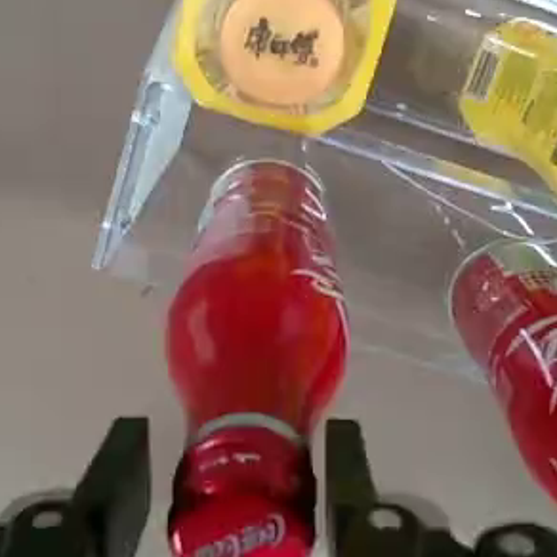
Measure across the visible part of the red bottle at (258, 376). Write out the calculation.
True span ≈ 4.1 cm
Endpoints: (172, 376), (342, 376)
Span in the image = 342 − 172 = 170 px
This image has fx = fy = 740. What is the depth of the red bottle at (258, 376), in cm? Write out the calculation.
Distance from the camera = focal length × true span / span in the image = 740 × 4.1 / 170 = 17.8 cm
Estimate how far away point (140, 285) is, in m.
0.526
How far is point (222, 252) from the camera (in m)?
0.200
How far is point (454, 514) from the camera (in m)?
0.580
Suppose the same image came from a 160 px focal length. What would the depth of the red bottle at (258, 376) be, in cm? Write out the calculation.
Distance from the camera = focal length × true span / span in the image = 160 × 4.1 / 170 = 3.9 cm
